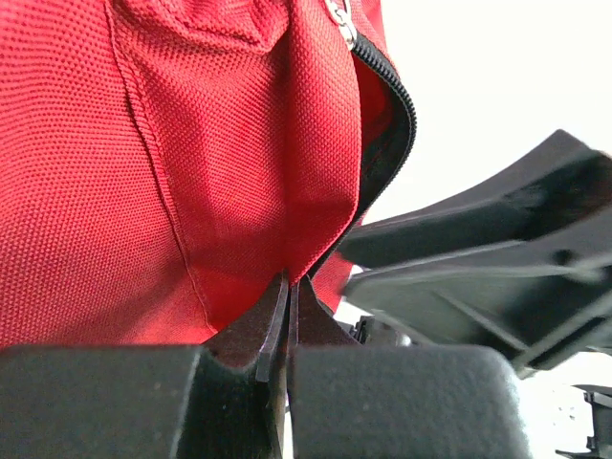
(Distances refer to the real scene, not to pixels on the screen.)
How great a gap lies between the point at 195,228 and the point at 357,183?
0.176 ft

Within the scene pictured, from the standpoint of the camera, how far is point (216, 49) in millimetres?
85

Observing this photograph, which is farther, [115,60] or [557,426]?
[557,426]

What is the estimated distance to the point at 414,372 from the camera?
0.032 meters

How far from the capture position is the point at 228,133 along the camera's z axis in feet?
0.326

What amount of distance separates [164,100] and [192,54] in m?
0.012

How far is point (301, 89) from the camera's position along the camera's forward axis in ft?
0.314

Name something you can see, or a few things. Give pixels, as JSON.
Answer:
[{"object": "black zip", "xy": [397, 115]}]

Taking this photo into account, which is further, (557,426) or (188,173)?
(557,426)

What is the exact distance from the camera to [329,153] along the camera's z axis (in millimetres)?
106

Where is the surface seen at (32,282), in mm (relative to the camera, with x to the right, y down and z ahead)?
(-61, 11, 82)

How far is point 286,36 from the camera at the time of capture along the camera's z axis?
92 mm

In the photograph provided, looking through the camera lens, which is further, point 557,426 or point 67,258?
point 557,426

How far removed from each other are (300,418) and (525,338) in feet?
0.508

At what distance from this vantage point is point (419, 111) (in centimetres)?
58.4

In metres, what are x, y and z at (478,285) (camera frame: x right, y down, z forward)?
(0.066, 0.020, 0.145)

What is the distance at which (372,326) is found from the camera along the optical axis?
42.7 centimetres

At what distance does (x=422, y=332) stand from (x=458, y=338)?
0.018 m
